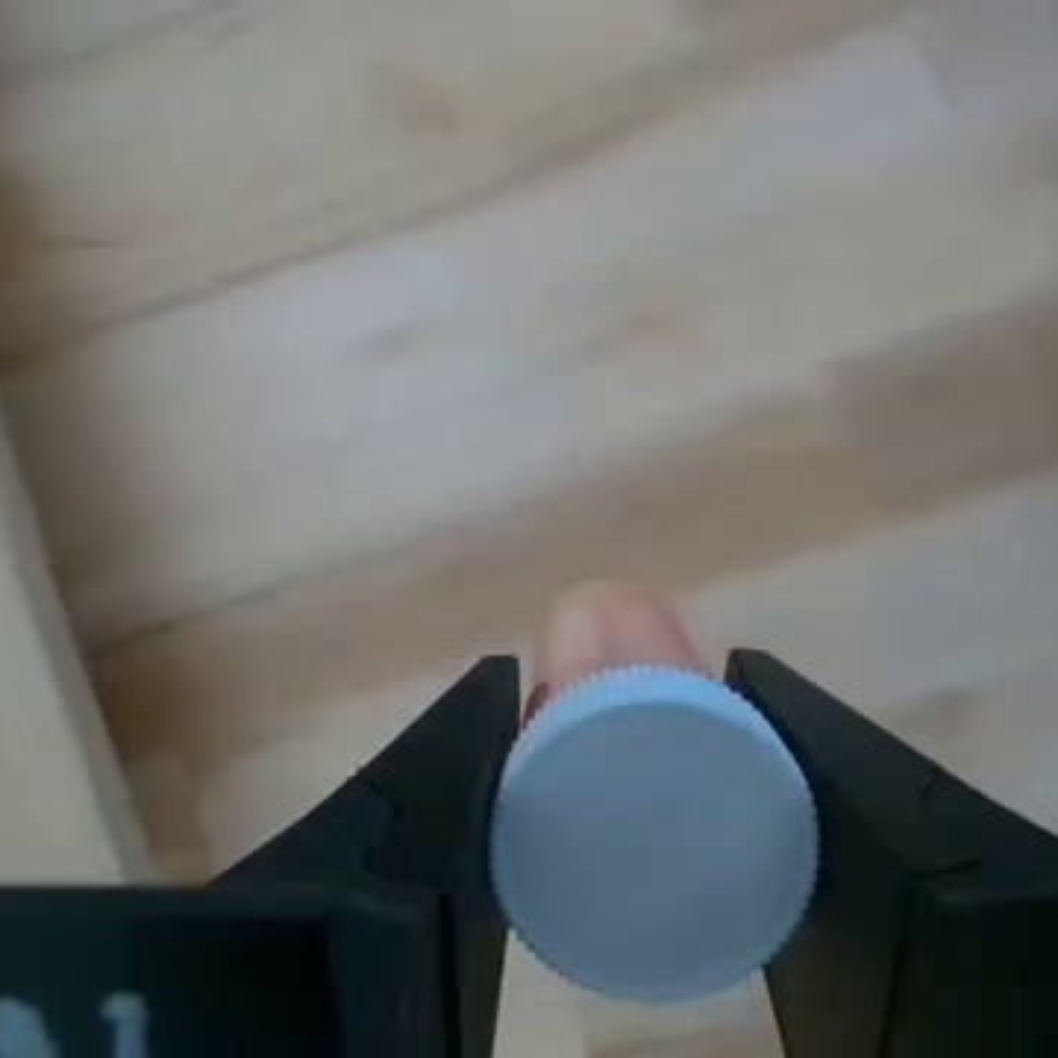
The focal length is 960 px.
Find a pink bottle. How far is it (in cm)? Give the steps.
Pixel: (650, 830)
Opposite edges: (610, 993), (702, 674)
Size in the image = sqrt((702 - 610)^2 + (993 - 674)^2) = 332 px
Real size ≈ 2.7 cm
Distance = focal length * real size / size in the image = 960 * 2.7 / 332 = 7.8 cm
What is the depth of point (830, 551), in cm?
24.3
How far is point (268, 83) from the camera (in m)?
0.249
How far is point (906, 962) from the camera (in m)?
0.063
